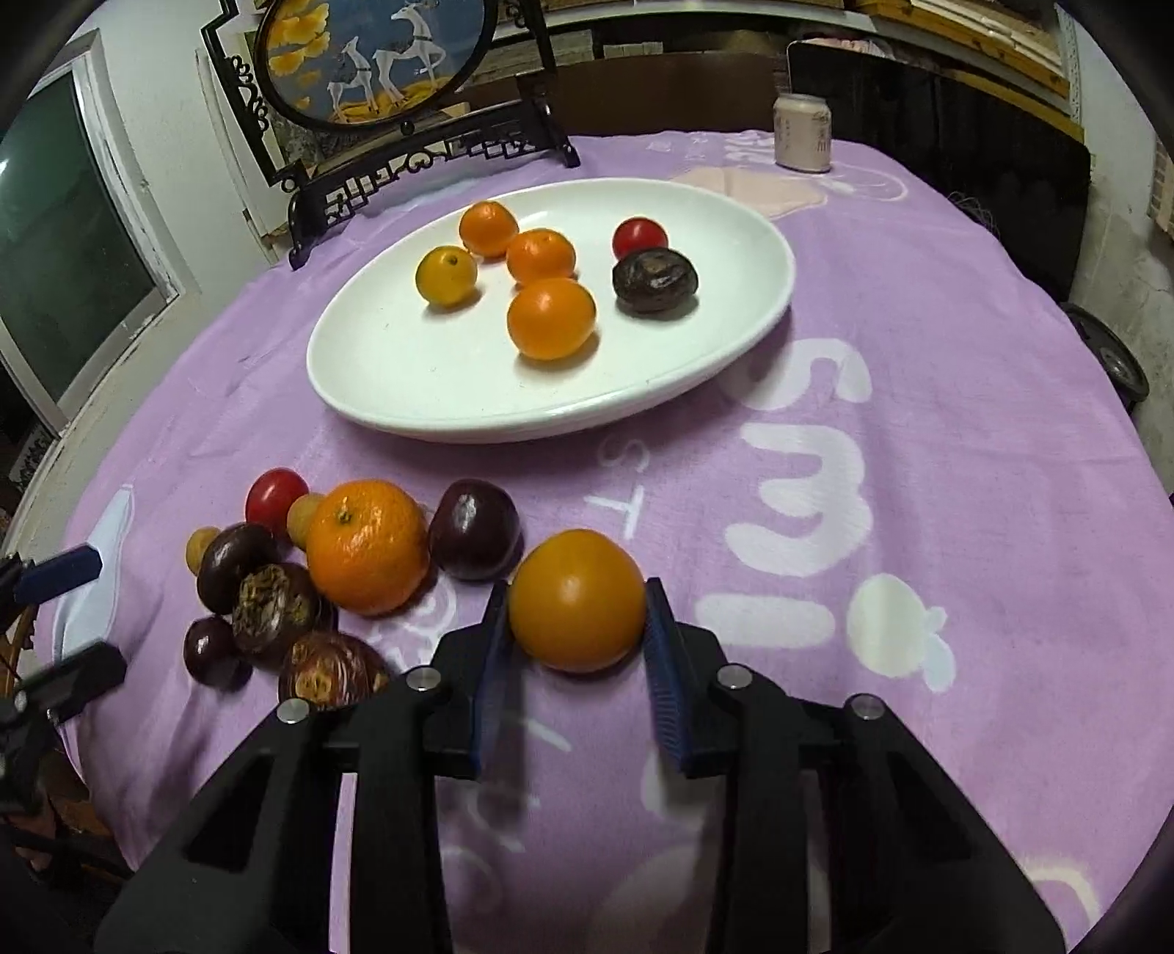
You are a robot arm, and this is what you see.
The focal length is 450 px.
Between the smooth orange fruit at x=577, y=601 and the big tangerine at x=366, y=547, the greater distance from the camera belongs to the big tangerine.
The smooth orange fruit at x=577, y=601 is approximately 3 cm in width.
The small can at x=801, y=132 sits 32 cm from the camera.
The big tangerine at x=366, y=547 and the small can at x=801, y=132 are 51 cm apart.
